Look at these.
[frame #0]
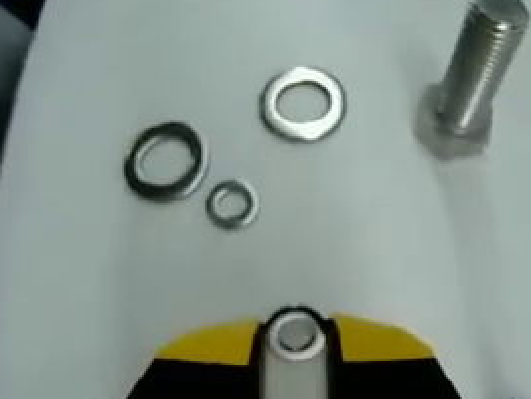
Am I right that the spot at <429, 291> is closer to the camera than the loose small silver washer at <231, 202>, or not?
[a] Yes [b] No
[a]
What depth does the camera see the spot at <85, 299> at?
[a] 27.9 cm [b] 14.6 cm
[b]
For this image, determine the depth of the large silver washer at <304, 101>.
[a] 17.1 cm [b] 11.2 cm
[a]
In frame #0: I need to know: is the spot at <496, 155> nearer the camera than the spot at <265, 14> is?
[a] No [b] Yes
[b]
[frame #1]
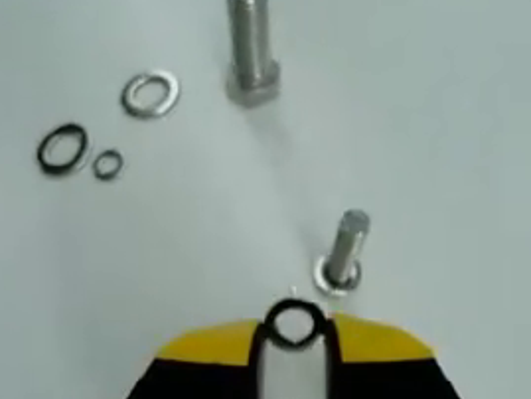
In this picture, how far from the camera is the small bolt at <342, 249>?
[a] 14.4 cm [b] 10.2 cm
[a]
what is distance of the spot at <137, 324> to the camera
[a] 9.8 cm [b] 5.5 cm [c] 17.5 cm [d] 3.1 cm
[c]
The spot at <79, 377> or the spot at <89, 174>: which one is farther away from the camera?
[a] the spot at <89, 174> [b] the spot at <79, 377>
[a]
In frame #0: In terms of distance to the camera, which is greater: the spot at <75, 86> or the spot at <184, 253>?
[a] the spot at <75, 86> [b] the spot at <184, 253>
[a]
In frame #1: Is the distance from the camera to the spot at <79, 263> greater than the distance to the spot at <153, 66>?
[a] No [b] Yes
[a]
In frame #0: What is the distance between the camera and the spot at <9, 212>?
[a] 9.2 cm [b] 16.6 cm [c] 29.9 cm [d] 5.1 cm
[b]
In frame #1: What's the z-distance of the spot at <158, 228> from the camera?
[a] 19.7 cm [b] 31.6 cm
[a]
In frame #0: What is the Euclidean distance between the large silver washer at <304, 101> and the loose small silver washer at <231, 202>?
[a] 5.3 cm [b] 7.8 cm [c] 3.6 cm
[a]
